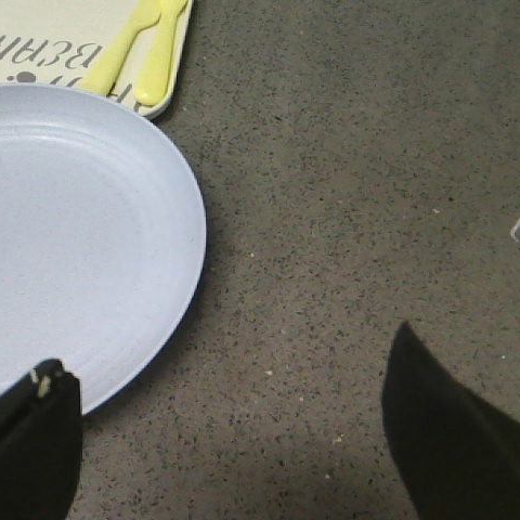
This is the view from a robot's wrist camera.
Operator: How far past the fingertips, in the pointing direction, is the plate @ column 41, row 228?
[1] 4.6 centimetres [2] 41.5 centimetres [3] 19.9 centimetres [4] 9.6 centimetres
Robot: 3
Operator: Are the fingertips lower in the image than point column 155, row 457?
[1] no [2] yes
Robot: 1
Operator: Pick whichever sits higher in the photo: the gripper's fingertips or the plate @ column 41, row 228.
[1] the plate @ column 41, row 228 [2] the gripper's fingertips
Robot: 1
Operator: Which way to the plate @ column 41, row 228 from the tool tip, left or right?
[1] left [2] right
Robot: 1
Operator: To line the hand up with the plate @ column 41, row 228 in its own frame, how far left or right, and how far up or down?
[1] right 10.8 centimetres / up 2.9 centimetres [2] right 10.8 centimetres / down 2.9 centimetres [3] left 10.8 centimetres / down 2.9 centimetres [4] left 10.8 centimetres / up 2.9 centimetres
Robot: 3
